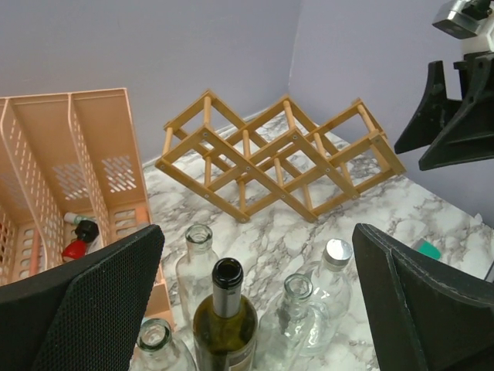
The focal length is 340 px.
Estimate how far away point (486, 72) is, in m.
0.31
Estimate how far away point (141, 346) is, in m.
0.28
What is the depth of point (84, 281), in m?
0.09
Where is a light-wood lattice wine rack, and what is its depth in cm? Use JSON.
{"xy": [241, 168], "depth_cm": 61.6}
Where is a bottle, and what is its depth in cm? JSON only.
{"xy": [225, 321], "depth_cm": 34.8}
